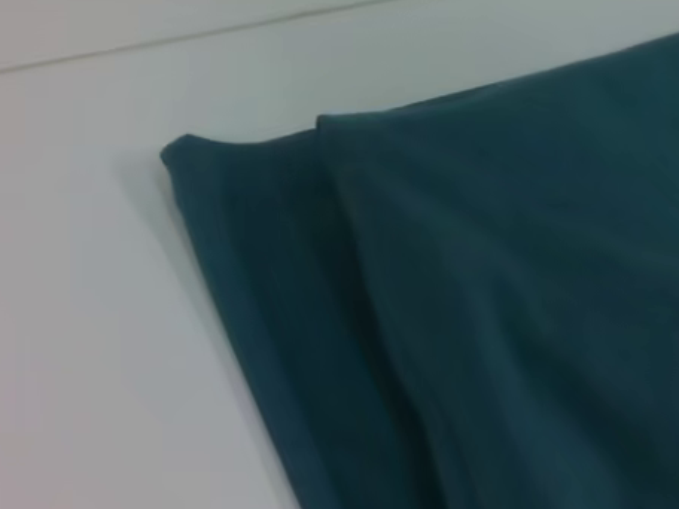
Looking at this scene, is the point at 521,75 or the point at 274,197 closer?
the point at 274,197

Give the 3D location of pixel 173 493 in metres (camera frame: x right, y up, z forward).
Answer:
(-0.041, -0.058, 0.225)

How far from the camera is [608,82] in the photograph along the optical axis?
12.94 inches

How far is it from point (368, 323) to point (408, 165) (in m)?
0.057

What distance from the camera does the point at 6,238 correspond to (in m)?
0.263

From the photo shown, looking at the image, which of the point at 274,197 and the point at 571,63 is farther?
the point at 571,63

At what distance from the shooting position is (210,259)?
264 mm

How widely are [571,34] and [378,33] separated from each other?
7.5cm

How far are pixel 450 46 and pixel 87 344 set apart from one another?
172mm

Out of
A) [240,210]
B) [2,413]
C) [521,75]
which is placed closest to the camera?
[2,413]

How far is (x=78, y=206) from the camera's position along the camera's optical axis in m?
0.273

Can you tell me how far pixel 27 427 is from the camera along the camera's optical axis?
0.757 ft

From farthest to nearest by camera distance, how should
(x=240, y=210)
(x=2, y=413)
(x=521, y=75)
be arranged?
(x=521, y=75) → (x=240, y=210) → (x=2, y=413)

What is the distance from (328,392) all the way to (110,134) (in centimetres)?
11.3

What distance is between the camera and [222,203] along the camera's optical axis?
0.277m

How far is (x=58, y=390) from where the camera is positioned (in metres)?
0.238

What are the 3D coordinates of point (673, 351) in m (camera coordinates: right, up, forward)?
(0.094, -0.027, 0.257)

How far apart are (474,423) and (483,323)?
2.9cm

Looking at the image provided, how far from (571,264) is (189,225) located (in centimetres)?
11.4

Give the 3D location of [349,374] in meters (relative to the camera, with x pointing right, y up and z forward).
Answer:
(0.003, -0.033, 0.248)

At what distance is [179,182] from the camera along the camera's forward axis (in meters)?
0.279

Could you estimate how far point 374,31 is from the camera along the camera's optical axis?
13.07 inches

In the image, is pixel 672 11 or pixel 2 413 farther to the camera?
pixel 672 11
